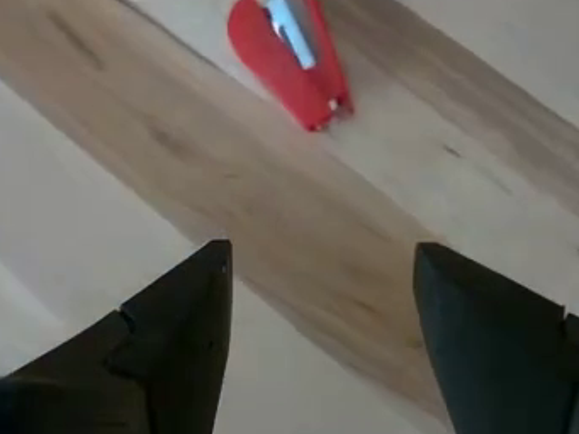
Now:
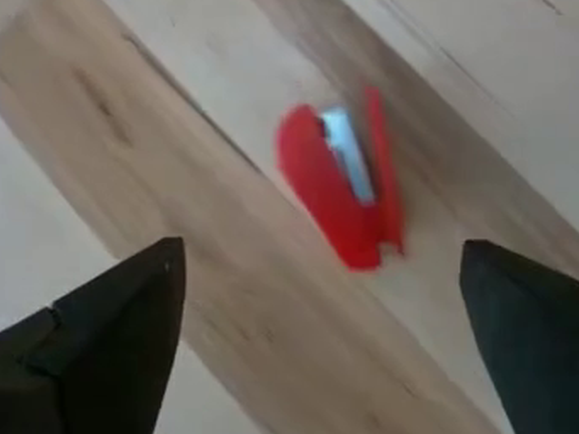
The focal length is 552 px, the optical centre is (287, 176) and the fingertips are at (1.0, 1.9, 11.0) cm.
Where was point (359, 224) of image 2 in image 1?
[309, 86]
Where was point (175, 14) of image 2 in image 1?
out of view
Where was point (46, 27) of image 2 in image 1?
out of view
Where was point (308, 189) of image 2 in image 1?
[261, 67]
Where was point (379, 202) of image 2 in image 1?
[324, 69]
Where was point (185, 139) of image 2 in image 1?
[154, 56]
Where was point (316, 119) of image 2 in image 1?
[259, 6]
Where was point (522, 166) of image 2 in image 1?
[446, 28]
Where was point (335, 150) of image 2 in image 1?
[279, 29]
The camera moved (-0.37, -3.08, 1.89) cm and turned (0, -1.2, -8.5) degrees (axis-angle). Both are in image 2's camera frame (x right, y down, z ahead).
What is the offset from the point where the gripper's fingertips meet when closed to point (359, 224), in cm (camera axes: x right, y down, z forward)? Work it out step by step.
Same point in image 1: (309, 86)
Lens distortion: small
With the camera's turn undone = (309, 86) rotated by (0, 1.2, 8.5) degrees = (334, 91)
Shift in y = 91 - 224 = -133 px
Pixels from centre = 91 - 176 = -85 px
Depth = (focal length * move down - pixels from centre * move ahead) / shift = (552 * (-3.08) - (-85) * 1.89) / (-133) = (-1700.16 - (-160.65)) / (-133) = -1539.51 / (-133) = 11.6 cm
Right of the camera = (x - centre x) * depth / focal length = (359 - 287) * 11.6 / 552 = 1.5 cm
Down from the camera = (y - centre y) * depth / focal length = (224 - 176) * 11.6 / 552 = 1.0 cm
Offset = (right, down, depth) - fingertips = (1.5, 1.0, 11.6) - (1.0, 1.9, 11.0) = (0.5, -0.9, 0.6) cm
Between the fingers? maybe
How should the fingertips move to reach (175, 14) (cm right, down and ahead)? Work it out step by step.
Same point in image 1: out of view, so can't triangulate
Estimated depth: about 14.4 cm
Right of the camera = (x - centre x) * depth / focal length = (175 - 287) * 14.4 / 552 = -2.9 cm
Down from the camera = (y - centre y) * depth / focal length = (14 - 176) * 14.4 / 552 = -4.2 cm
Offset = (right, down, depth) - fingertips = (-2.9, -4.2, 14.4) - (1.0, 1.9, 11.0) = (-3.9, -6.1, 3.4) cm
Between the fingers? no
